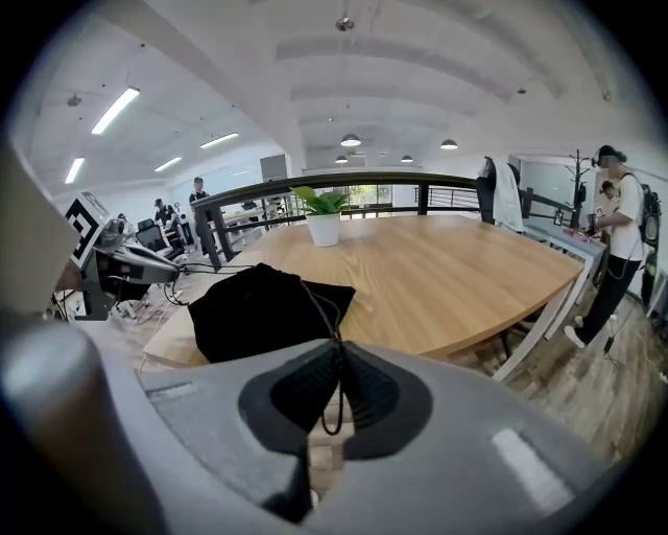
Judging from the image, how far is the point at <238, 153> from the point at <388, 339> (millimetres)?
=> 5692
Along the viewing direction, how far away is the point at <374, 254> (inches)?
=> 15.4
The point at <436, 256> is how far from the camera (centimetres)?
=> 35.1
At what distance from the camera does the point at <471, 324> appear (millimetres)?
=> 161
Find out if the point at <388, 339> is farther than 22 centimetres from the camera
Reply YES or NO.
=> NO
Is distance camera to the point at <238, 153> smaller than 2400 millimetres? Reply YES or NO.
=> NO
